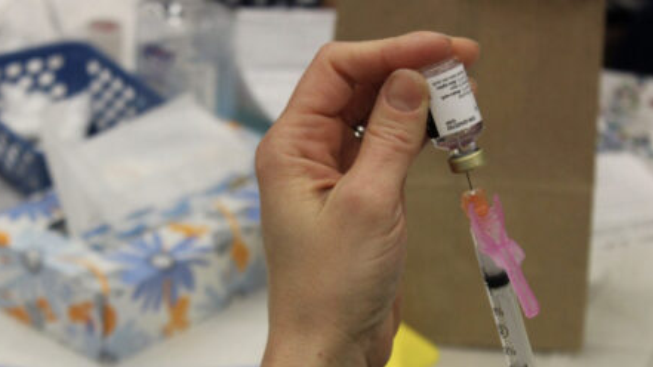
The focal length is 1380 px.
**Question:** distance from camera to the white tissue at [139, 162]?
**Answer:** Approximately 46.1 in.

**Question:** Which of the blue plastic basket at [52, 82] and the floral tissue box at [125, 268] is at the front, depth-wise?
**Answer:** I'd say the floral tissue box.

**Question:** What's the straight distance from the white tissue at [139, 162] over to the floral tissue box at [125, 268]?
**Answer:** About 5.9 in apart.

